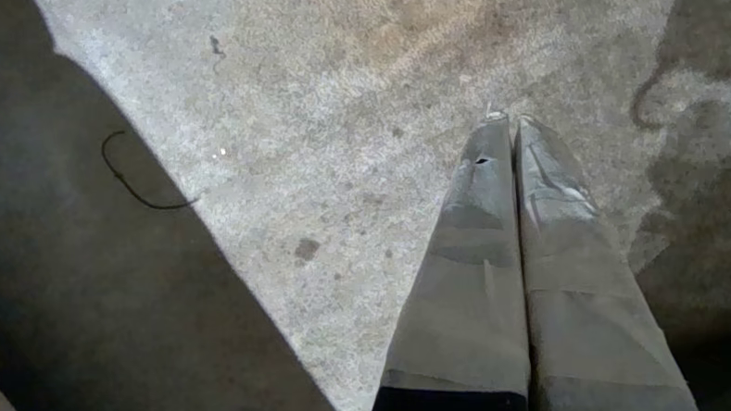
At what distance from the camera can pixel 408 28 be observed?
0.474 meters

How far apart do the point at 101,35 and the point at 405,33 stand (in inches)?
9.98

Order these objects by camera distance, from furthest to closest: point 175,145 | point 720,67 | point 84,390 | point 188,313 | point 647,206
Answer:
point 84,390, point 188,313, point 175,145, point 647,206, point 720,67

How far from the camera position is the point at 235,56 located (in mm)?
508

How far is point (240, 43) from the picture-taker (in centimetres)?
50.4

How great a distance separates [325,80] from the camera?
50.0 centimetres

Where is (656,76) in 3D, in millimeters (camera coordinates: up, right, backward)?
(102, 231, -446)

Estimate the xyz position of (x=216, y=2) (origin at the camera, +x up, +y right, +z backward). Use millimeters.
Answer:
(165, -119, -498)

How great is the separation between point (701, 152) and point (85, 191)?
53.2cm

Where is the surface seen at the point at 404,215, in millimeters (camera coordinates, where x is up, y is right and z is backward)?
(-8, 35, -523)

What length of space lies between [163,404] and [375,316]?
0.762 feet

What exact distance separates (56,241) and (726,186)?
23.33 inches

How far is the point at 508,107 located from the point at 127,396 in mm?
459

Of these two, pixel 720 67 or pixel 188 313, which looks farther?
pixel 188 313

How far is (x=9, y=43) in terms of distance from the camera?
1.782ft

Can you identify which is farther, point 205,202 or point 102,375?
point 102,375

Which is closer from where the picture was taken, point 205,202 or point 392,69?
point 392,69

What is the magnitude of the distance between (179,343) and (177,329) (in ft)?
0.051

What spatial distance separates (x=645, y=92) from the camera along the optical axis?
1.482ft

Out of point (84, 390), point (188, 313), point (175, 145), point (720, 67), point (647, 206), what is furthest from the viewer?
point (84, 390)

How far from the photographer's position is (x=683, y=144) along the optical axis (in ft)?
1.502

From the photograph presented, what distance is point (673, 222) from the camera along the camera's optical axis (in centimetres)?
47.9

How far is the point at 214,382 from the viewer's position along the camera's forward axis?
0.610 metres
